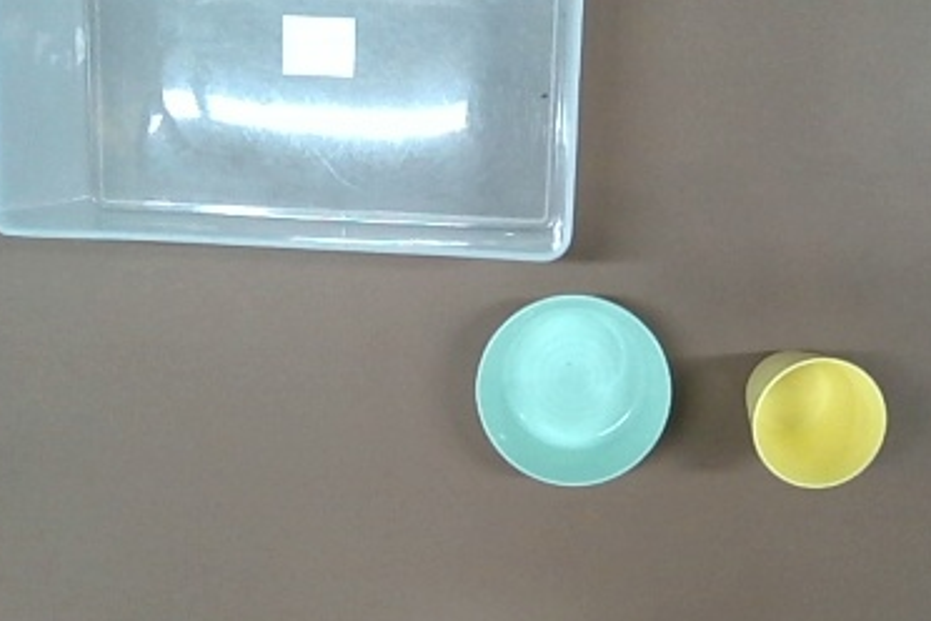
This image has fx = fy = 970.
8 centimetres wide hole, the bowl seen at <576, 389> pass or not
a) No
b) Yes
a

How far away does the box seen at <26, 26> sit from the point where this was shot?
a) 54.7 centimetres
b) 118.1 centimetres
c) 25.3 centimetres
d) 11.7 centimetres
a

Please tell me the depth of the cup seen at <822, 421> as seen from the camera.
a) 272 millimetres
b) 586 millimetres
b

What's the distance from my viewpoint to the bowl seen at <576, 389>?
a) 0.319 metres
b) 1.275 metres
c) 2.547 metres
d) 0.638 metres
d

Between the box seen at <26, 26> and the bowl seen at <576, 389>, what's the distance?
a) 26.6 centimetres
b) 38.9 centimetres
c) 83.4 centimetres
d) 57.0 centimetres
b

